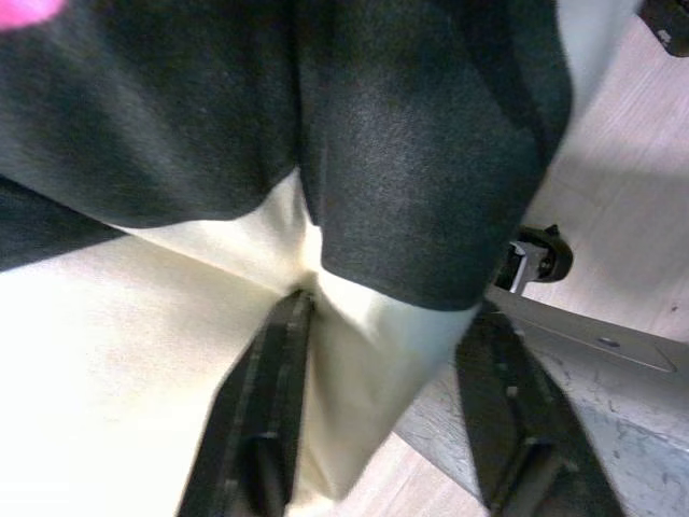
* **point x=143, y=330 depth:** 98 mm
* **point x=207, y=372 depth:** 102 mm
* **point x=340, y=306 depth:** 85 mm
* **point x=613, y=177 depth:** 601 mm
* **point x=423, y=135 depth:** 62 mm
